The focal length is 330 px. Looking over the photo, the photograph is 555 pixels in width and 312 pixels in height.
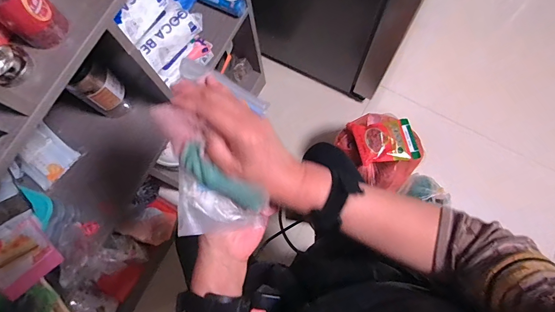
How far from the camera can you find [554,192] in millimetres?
1161

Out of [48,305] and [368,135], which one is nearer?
[48,305]

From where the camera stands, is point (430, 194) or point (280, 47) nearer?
point (430, 194)

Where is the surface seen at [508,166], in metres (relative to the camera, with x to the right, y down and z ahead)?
(0.875, 0.038, 1.208)

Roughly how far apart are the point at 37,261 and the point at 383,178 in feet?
2.581

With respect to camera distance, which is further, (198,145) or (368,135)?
(368,135)

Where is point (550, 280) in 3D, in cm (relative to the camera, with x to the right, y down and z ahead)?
(22.0, 10.0, 25.1)

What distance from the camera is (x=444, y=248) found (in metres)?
0.317

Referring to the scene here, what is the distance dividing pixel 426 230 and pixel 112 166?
0.731 meters

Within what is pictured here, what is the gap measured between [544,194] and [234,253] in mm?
1337

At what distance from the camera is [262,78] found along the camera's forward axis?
1168mm

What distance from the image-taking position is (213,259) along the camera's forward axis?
362 millimetres

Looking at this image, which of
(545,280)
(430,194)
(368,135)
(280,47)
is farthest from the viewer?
(280,47)

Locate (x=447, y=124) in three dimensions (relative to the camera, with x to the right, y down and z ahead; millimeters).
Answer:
(668, -124, 1274)

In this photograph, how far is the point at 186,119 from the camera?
12.13 inches

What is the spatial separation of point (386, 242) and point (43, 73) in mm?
485

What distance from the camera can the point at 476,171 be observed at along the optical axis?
1305mm

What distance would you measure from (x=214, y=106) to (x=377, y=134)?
68.6 cm

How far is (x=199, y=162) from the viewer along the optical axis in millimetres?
314

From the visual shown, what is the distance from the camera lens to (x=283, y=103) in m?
1.309

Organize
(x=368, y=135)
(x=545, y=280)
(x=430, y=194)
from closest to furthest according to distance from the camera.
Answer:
(x=545, y=280), (x=368, y=135), (x=430, y=194)

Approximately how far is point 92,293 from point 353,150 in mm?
815

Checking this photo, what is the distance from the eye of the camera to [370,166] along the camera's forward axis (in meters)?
0.909
